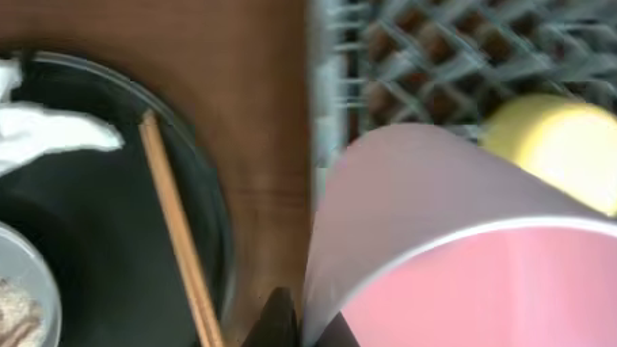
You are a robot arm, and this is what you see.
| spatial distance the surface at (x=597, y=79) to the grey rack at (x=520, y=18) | 4 inches |
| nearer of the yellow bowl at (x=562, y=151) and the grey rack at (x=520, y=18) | the yellow bowl |
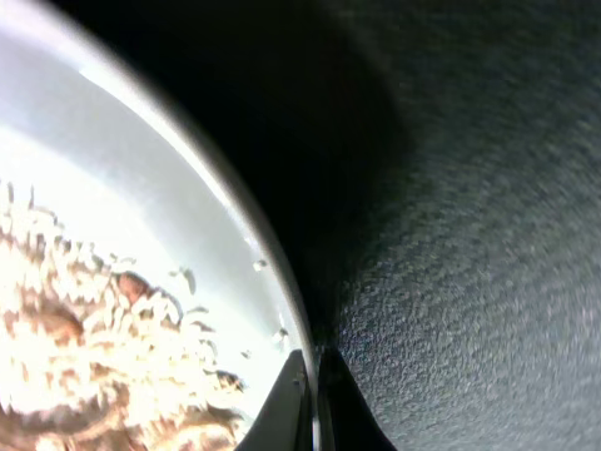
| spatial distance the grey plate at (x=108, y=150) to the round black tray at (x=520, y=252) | 4 inches |
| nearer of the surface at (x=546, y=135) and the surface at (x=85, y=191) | the surface at (x=546, y=135) |
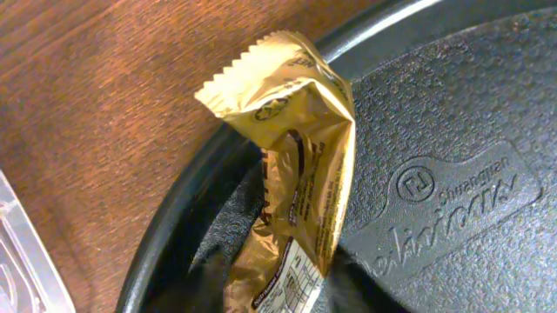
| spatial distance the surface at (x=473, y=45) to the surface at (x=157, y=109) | 5 inches |
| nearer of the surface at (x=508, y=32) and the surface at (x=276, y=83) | the surface at (x=276, y=83) |
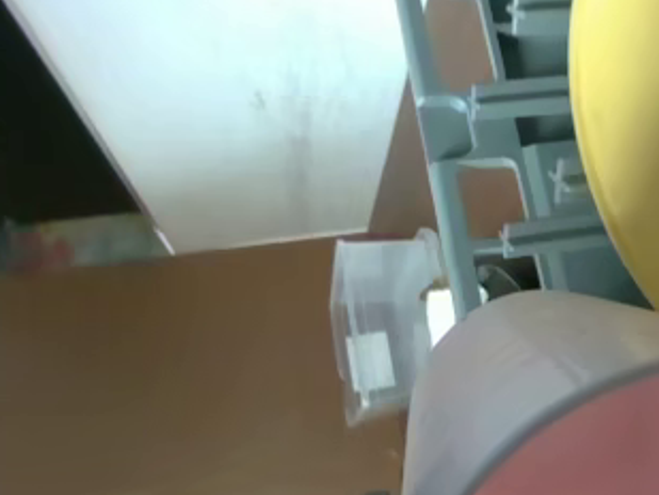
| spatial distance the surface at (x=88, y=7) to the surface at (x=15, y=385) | 31 inches |
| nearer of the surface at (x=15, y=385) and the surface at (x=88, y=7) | the surface at (x=88, y=7) |
